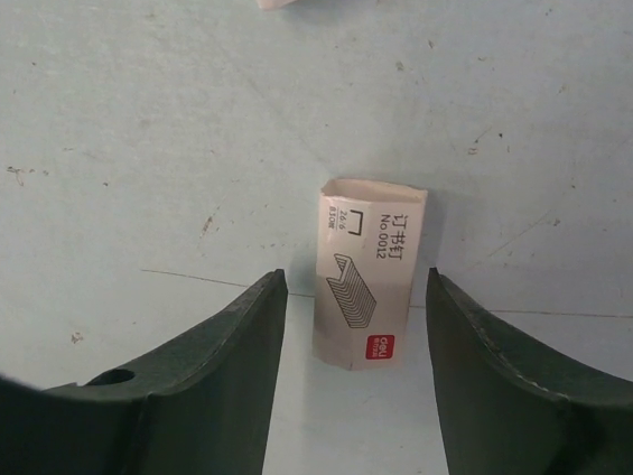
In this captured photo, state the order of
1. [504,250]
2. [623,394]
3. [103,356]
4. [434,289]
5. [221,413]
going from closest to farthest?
[623,394] → [221,413] → [434,289] → [504,250] → [103,356]

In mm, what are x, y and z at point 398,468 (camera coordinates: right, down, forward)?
(32, 90, 188)

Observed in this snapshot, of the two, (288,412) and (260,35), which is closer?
(260,35)

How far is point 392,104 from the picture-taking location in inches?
5.55

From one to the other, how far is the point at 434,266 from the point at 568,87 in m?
0.068

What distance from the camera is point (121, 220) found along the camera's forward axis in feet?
0.519

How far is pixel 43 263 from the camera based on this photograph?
165 millimetres

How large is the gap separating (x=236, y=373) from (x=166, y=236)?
0.082 metres

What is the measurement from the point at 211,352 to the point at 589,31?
0.435 ft

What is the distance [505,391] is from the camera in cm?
6.7

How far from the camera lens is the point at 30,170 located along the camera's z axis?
0.154 meters

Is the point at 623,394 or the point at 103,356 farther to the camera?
the point at 103,356

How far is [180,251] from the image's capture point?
16.1 cm

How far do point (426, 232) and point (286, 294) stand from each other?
49mm

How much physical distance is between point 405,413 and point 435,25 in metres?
0.134

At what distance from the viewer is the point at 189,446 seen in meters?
0.066

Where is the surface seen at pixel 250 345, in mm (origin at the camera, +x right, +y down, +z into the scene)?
(-13, 22, 99)

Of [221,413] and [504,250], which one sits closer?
[221,413]

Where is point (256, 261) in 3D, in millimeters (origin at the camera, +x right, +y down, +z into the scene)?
(-19, 8, 161)

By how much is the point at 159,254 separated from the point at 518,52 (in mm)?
127

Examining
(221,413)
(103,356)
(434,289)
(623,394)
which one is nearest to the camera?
(623,394)

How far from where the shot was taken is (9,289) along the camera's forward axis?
6.64 inches

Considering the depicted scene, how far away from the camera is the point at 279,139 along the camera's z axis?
14.7 centimetres
